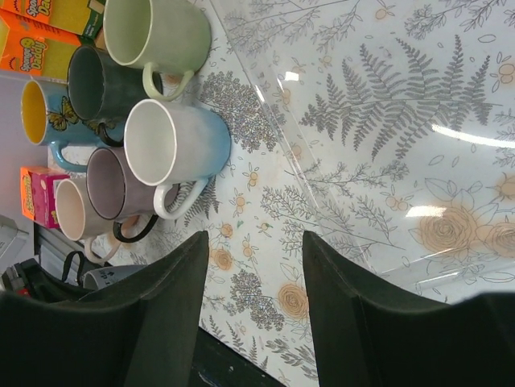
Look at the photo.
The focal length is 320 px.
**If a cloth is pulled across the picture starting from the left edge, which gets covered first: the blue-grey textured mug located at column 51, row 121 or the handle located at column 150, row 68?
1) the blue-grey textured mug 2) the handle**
1)

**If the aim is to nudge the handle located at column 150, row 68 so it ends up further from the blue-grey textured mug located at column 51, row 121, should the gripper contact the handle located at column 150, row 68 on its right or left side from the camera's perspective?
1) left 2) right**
1)

